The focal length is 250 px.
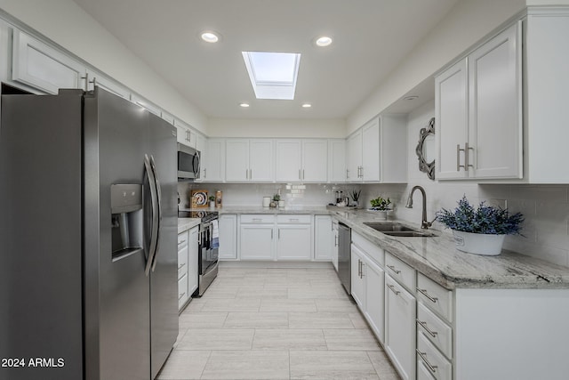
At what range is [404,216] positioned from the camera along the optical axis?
3070 millimetres

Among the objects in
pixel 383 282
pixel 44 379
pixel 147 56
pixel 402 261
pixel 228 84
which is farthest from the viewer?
pixel 228 84

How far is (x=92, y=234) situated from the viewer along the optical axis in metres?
1.15

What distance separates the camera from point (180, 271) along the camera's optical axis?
257 centimetres

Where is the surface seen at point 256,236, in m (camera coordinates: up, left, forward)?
(-0.75, 0.46, 4.16)

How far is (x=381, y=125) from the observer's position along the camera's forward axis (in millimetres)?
3023

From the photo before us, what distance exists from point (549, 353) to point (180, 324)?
2607mm

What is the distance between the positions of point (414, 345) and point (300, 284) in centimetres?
217

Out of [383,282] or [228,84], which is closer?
[383,282]

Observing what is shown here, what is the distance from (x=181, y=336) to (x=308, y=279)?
1.92 m

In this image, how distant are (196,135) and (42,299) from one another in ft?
10.1

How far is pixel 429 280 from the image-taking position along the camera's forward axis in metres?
1.32

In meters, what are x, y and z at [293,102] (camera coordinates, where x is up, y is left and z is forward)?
(1.24, -0.13, 3.63)

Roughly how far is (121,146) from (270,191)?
3.53 m

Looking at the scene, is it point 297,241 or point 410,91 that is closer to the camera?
point 410,91

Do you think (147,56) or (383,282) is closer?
(383,282)

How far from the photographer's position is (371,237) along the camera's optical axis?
7.00 feet

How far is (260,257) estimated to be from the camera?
13.6ft

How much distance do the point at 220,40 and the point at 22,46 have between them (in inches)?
48.7

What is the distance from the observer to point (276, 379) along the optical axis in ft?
5.75

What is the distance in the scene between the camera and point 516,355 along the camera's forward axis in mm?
1119

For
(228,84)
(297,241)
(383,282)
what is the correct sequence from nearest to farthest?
(383,282) → (228,84) → (297,241)

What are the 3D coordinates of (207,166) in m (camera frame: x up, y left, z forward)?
(0.40, 1.34, 4.45)
